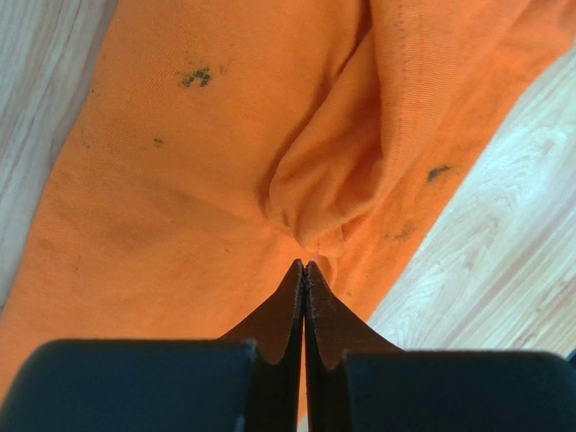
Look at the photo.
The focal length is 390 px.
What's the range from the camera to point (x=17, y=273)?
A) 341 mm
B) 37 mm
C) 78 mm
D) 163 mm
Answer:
D) 163 mm
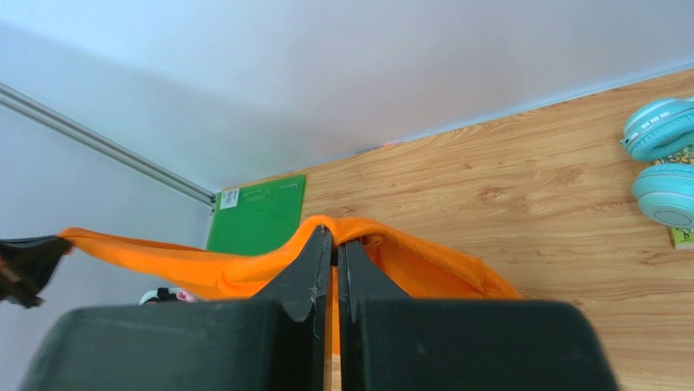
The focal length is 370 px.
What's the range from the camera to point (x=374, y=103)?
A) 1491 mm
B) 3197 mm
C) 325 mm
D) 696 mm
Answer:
D) 696 mm
